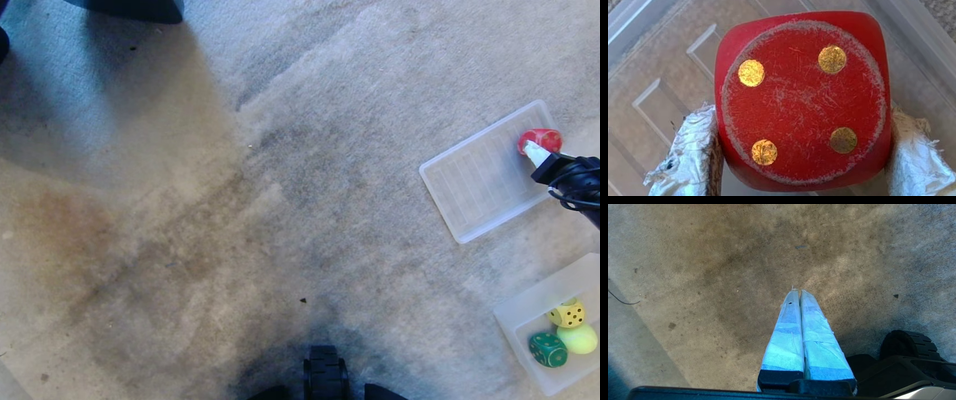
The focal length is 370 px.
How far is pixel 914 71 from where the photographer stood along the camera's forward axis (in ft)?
0.510

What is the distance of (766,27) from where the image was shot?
11.7 cm

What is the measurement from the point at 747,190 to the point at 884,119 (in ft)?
0.237

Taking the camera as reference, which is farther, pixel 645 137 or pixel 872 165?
pixel 645 137

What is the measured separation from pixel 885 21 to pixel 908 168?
6.9 centimetres

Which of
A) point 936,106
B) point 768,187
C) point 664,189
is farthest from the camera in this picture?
point 936,106

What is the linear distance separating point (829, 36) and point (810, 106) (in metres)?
0.021

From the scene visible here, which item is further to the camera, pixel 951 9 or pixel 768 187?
pixel 951 9

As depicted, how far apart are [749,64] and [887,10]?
7.2cm

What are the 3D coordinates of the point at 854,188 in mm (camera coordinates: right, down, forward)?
(31, 38, 155)

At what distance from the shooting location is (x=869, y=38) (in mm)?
122

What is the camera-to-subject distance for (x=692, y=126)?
0.125 meters

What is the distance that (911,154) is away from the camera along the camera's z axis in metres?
0.114

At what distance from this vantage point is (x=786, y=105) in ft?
0.368

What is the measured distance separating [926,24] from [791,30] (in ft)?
0.230

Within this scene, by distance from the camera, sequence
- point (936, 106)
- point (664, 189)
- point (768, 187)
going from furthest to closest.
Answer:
point (936, 106), point (768, 187), point (664, 189)

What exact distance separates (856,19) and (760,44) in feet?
0.113

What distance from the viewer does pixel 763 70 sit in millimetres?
113

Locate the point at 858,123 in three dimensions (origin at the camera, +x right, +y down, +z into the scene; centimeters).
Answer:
(2.3, 0.8, 11.2)

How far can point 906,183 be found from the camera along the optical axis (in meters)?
0.109

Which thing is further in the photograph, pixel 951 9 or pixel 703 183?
pixel 951 9

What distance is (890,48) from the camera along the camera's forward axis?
0.156 meters

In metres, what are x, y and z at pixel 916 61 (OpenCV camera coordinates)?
(0.054, -0.014, 0.155)
